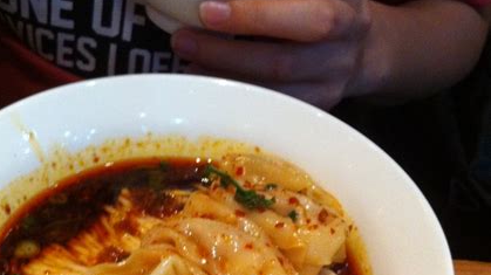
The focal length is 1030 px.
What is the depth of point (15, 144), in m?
0.39
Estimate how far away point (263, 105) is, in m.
0.41
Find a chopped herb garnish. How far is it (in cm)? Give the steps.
Position in the image: (239, 190)
Edge pixels: (205, 169), (267, 207)
Span in pixels = sqrt((267 - 205)^2 + (207 - 169)^2) = 73 px
True span ≈ 2.8 cm
Depth = focal length * true span / span in pixels = 1030 * 2.8 / 73 = 39.5 cm
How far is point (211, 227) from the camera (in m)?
0.38
